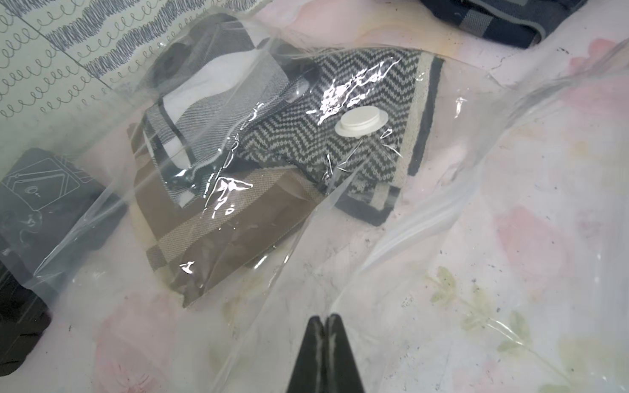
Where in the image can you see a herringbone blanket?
(367, 69)

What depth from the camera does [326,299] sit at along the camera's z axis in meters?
0.313

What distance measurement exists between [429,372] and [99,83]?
2.008ft

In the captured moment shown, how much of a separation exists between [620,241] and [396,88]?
24.6 centimetres

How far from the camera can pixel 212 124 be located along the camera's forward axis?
1.180 ft

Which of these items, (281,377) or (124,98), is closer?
(281,377)

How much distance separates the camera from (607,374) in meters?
0.231

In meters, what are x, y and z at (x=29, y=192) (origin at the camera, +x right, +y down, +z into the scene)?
(-0.384, -0.007, 0.400)

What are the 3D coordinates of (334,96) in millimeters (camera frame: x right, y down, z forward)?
(23, -107, 318)

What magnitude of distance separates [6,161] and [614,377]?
0.816 metres

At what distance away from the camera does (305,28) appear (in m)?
0.461

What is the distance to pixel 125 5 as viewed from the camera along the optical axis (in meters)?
0.429

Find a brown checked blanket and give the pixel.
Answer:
[231, 241]

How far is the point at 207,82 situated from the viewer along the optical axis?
38.7 centimetres

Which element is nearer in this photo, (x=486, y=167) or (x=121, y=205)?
(x=486, y=167)

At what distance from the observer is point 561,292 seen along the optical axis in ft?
0.838

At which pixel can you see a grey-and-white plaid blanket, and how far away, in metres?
[209, 100], 0.371 metres

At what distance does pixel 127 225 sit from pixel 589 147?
0.580 metres

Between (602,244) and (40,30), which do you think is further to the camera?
(40,30)

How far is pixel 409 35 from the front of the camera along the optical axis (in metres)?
0.393
